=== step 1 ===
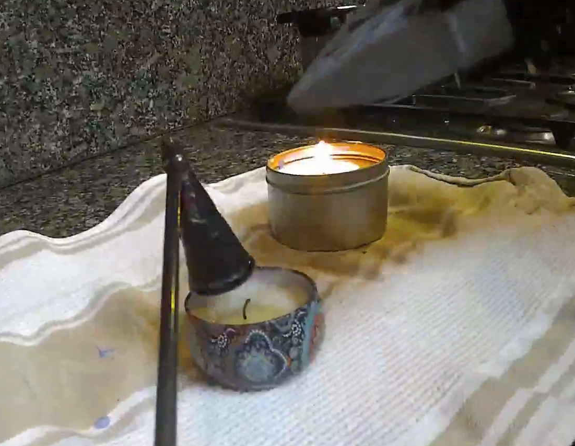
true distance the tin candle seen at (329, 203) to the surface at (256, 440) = 178 millimeters.
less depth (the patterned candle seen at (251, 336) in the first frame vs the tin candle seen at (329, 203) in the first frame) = The patterned candle.
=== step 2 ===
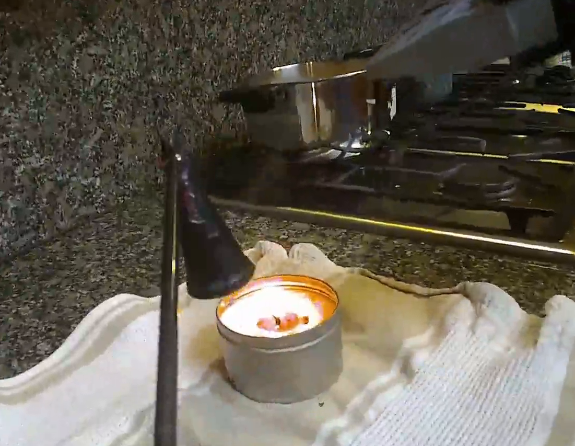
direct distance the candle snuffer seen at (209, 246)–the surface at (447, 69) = 134 millimeters.
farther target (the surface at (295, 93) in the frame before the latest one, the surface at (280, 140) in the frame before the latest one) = The surface at (280, 140) in the frame before the latest one.
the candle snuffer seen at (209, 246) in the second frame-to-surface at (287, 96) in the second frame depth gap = 433 millimeters.
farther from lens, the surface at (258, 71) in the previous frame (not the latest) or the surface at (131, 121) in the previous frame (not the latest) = The surface at (258, 71) in the previous frame (not the latest).
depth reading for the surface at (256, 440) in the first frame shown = 185 millimeters.
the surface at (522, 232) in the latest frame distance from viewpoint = 497 millimeters.
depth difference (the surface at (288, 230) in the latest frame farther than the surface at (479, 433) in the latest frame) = 298 millimeters.
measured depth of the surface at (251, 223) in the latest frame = 609 millimeters.
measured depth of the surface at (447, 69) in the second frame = 248 millimeters.
